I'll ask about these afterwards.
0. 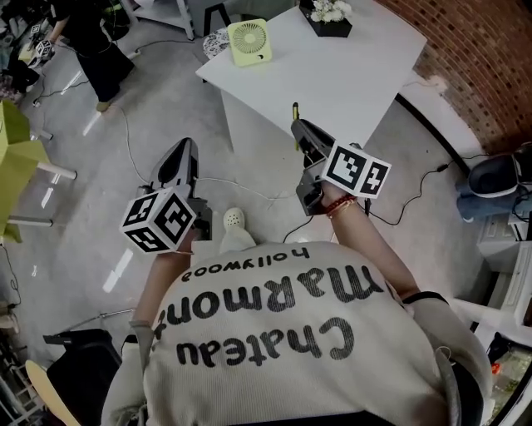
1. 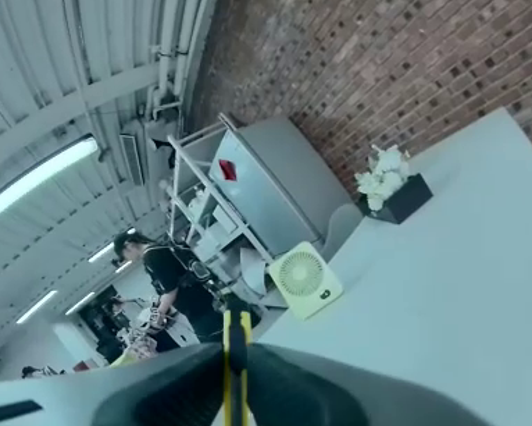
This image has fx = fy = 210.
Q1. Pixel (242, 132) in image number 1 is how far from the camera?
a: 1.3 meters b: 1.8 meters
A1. a

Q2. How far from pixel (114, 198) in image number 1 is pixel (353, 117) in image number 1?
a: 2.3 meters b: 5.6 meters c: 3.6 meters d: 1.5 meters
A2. c

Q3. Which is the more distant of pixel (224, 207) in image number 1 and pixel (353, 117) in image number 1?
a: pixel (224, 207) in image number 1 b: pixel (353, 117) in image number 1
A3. a

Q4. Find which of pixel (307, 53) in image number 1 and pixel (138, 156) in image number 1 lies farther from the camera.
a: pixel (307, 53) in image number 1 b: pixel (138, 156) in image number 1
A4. b

